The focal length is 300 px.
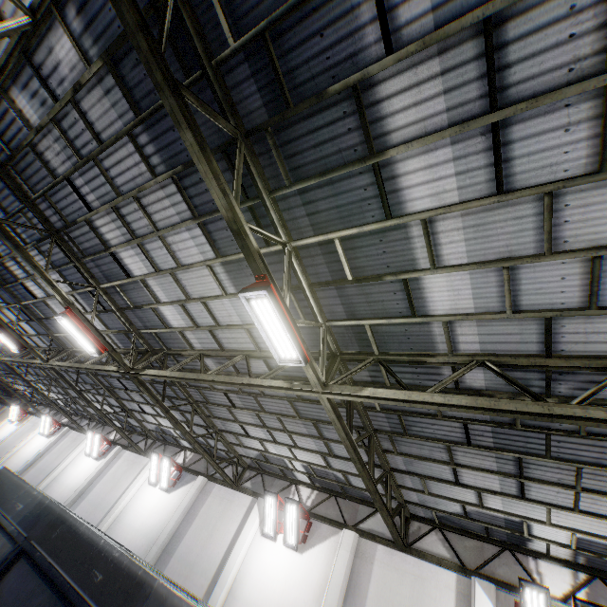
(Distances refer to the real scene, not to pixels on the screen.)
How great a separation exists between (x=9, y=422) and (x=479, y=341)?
135ft

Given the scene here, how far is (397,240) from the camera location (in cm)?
482

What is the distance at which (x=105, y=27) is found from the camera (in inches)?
186

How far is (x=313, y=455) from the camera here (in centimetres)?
1094

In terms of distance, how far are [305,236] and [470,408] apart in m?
3.90

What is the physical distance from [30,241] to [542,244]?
13697 mm

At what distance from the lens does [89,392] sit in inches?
741

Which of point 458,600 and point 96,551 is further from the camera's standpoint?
point 458,600

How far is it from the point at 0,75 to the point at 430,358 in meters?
10.0

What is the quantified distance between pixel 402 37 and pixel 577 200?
2.78 meters

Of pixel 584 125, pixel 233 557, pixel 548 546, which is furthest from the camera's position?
pixel 233 557

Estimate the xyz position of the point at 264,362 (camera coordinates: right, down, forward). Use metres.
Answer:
(-1.10, 1.65, 8.46)

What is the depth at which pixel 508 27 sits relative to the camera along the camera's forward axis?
3.03m

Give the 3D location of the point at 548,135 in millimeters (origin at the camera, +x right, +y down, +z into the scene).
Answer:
(2728, -1873, 3377)

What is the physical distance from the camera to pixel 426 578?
29.5 ft

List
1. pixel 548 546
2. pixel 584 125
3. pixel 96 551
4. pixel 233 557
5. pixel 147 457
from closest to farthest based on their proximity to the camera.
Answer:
pixel 96 551 < pixel 584 125 < pixel 548 546 < pixel 233 557 < pixel 147 457

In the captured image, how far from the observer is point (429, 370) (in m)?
6.19

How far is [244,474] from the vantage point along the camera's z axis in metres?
14.3

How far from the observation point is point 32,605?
8.58 ft

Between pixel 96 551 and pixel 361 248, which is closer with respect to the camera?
pixel 96 551

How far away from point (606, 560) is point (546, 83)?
10688mm

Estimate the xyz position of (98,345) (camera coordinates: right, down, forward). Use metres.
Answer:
(-6.35, 1.30, 9.38)

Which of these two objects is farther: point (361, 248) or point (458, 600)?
point (458, 600)
